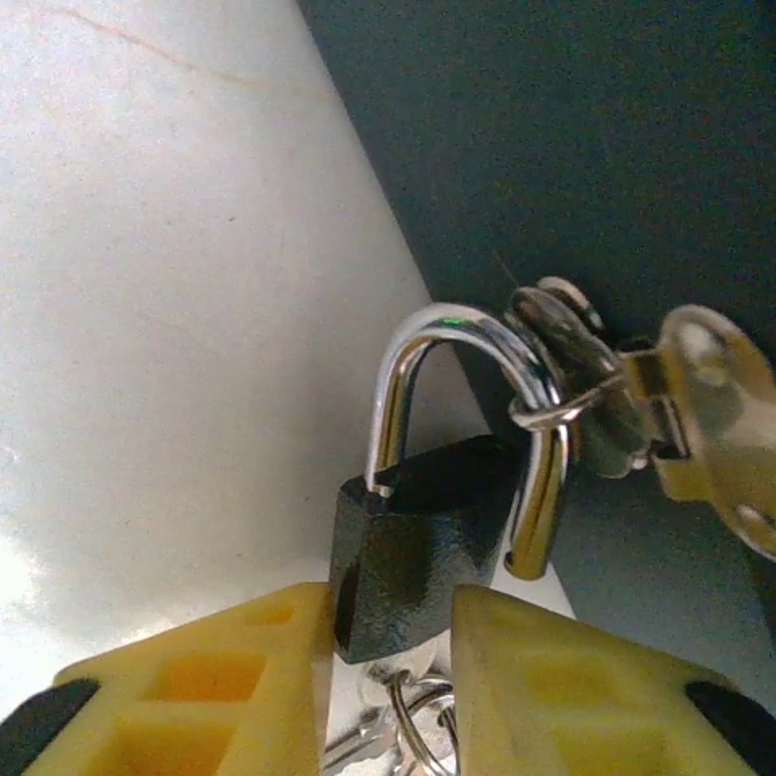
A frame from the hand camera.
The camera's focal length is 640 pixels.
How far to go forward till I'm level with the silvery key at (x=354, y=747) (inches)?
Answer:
0.3 in
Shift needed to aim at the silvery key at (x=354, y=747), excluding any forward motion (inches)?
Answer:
left by 0.3 in / down by 1.7 in
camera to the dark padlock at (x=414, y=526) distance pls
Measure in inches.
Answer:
3.3 in
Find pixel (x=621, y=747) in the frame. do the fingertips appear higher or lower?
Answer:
higher
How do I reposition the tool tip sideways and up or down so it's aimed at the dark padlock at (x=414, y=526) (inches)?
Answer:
right by 0.1 in / up by 0.7 in
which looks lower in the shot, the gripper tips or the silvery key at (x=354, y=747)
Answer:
the silvery key at (x=354, y=747)
